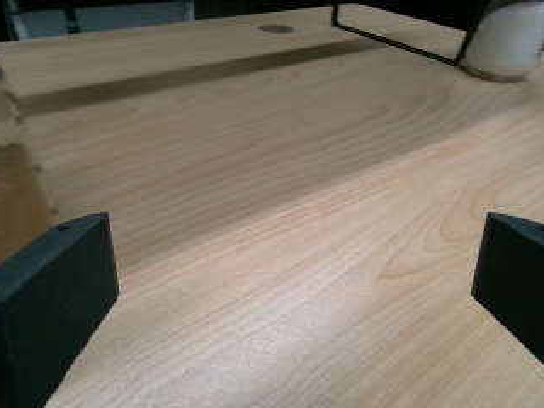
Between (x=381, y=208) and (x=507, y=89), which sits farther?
(x=507, y=89)

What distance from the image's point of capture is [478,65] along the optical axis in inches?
20.71

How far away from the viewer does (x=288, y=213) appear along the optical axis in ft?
0.795

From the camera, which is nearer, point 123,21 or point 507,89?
point 507,89

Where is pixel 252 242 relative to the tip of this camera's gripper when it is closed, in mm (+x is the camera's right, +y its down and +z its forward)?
(-16, 15, 104)

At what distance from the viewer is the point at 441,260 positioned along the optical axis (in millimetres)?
219

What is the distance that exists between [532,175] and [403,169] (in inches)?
4.32

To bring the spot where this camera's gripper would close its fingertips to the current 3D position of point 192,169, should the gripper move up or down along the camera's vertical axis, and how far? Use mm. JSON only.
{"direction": "up", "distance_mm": 34}

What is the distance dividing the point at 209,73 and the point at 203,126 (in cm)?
15.1

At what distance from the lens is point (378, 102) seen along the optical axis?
1.364 feet

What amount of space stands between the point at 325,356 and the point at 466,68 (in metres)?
0.550

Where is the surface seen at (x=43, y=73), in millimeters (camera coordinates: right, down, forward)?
(-260, -148, 407)

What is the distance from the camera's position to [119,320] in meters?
0.167

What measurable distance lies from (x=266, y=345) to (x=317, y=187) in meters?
0.134

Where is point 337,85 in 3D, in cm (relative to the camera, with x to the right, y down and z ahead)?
(7.9, -14.4, 45.5)

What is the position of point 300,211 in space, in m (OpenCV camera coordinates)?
(0.018, 0.005, 0.245)

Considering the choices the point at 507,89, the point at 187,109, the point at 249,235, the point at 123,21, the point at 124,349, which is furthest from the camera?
the point at 123,21

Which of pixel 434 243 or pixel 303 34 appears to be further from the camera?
pixel 303 34

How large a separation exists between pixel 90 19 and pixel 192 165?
123.1 centimetres

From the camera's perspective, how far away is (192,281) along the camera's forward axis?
0.620 feet

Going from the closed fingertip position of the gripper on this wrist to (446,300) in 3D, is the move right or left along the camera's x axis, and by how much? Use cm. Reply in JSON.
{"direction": "right", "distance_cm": 8.6}

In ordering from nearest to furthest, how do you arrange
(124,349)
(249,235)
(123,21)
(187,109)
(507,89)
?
1. (124,349)
2. (249,235)
3. (187,109)
4. (507,89)
5. (123,21)

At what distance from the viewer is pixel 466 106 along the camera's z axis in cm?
43.1

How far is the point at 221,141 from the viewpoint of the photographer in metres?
0.313

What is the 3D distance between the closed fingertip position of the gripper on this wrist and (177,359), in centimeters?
8.4

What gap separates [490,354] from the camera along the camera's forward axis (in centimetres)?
17.3

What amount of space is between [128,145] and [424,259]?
0.763 feet
